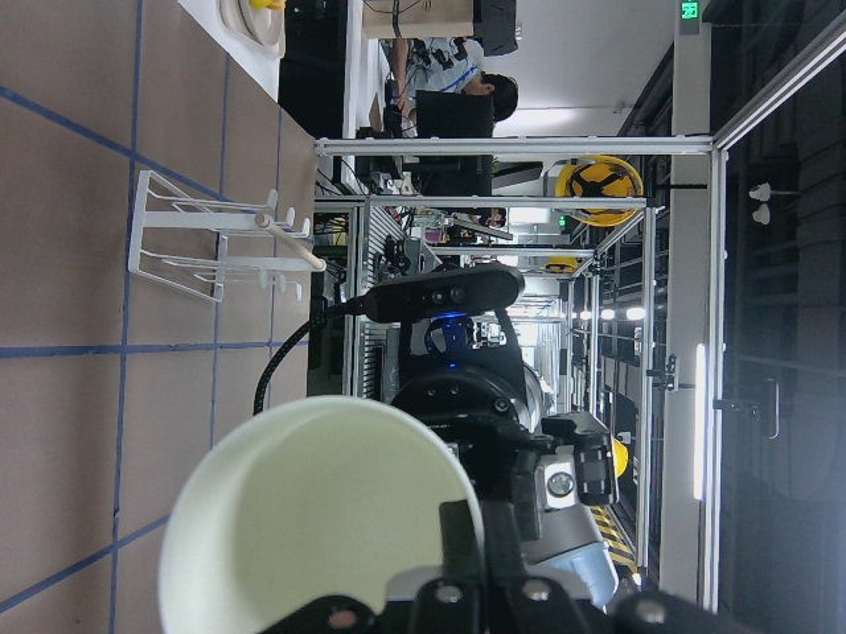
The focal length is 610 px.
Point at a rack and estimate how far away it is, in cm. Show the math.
Position in the image: (165, 208)
Opposite edges: (133, 228), (314, 256)
Size in pixels = sqrt((314 - 133)**2 + (256 - 228)**2) = 183 px
True size ~ 25.3 cm
Distance = focal length * true size / size in pixels = 610 * 25.3 / 183 = 84.3 cm
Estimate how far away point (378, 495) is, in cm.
19.9
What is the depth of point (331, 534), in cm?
19.9
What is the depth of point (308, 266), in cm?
96.0
